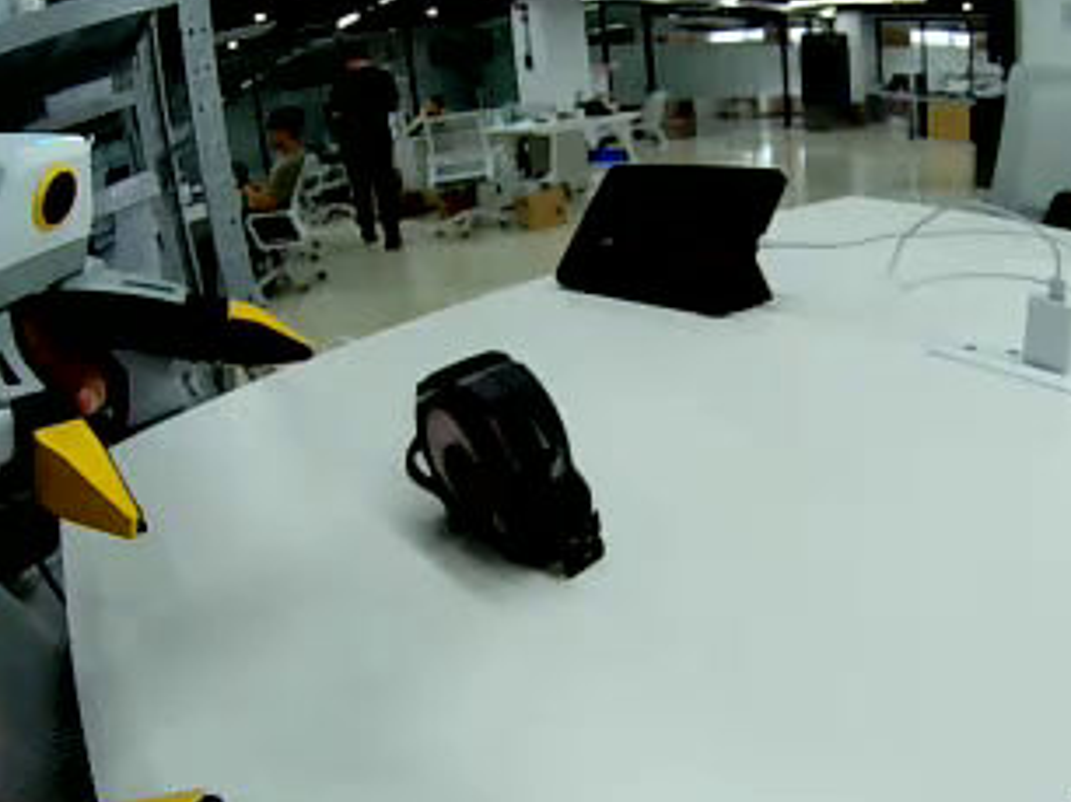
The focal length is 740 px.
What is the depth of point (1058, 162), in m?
1.05
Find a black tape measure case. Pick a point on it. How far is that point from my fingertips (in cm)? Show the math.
Where the fingertips would meet: at (671, 779), depth ~ 12.5 cm
Black tape measure case: at (488, 453), depth ~ 32.5 cm
Ahead = object depth - fingertip depth = 32.5 - 12.5 = 20.0 cm
Right of the fingertips ~ -7.6 cm
Down from the fingertips ~ -5.6 cm
Straight-line distance = sqrt(ahead**2 + right**2 + down**2) = sqrt(20.0**2 + (-7.6)**2 + (-5.6)**2) = 22.1 cm
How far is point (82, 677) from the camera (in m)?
0.27
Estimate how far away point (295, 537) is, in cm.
37.5
